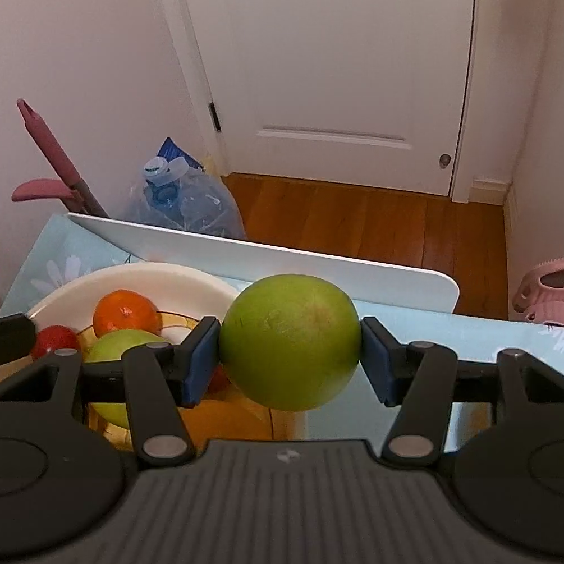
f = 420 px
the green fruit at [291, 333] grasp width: 4.4cm
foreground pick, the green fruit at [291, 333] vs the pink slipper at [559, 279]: the green fruit
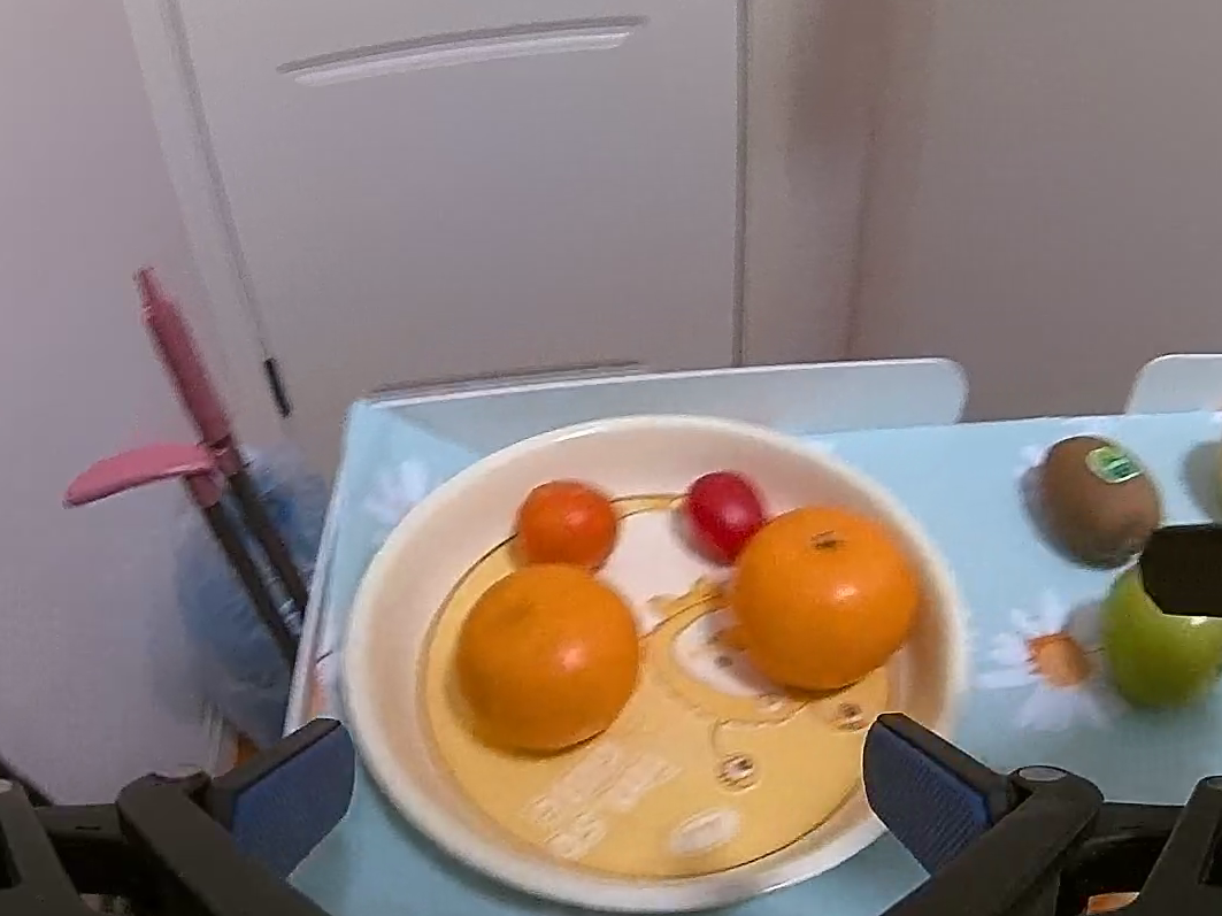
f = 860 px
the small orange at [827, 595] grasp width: 5.9cm
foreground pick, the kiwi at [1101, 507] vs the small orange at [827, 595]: the small orange
